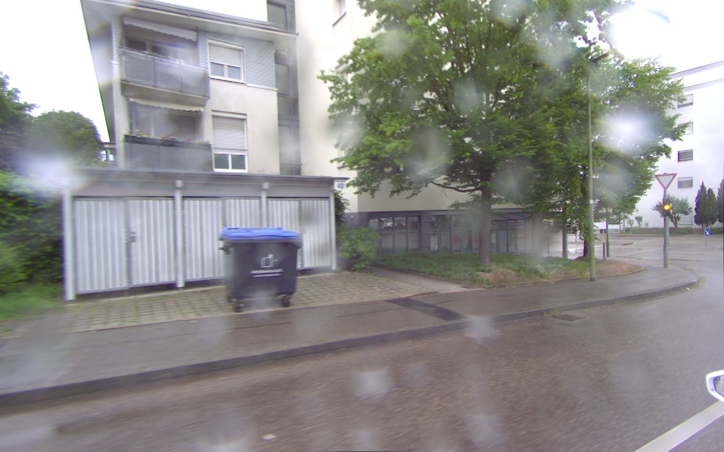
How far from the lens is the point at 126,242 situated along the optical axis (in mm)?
6950

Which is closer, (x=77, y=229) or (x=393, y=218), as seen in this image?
(x=77, y=229)

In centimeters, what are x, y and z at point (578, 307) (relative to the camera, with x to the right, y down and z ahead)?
(420, 148, 729)

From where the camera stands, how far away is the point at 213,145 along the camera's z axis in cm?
1507

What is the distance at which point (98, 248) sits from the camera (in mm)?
8200

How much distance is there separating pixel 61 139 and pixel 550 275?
101 ft

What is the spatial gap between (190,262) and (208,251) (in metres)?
0.40

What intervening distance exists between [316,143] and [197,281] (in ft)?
31.6

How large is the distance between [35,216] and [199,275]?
379cm

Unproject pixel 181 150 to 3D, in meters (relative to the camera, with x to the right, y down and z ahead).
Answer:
(-6.50, -2.66, 13.16)

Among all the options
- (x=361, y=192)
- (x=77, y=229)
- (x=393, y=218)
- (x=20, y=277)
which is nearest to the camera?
(x=77, y=229)

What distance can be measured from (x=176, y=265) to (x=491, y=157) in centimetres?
745

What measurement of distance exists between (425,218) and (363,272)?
6908 mm

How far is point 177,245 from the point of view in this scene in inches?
291

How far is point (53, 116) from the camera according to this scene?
2585 centimetres

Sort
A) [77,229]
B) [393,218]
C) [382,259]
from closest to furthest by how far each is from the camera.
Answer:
[77,229], [382,259], [393,218]

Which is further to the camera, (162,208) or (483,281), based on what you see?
(483,281)

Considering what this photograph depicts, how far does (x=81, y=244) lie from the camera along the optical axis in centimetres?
657

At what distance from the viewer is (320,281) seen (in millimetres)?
8286

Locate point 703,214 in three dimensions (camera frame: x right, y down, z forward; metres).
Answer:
(32.31, -1.35, 35.40)

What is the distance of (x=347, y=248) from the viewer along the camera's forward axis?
31.0 ft

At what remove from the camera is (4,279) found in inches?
254
